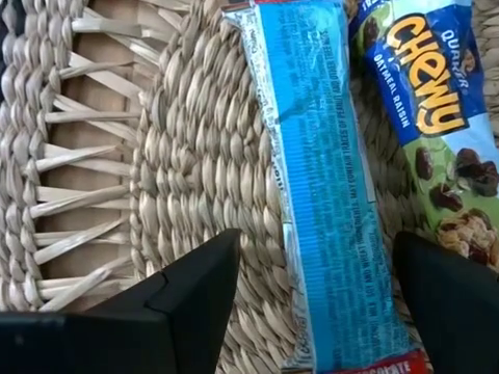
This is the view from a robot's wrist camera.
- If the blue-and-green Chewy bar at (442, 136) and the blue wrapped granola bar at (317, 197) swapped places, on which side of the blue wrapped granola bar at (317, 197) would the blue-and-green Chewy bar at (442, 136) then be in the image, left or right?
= left
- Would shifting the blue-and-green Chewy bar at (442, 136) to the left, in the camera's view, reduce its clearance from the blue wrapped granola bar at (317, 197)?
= yes
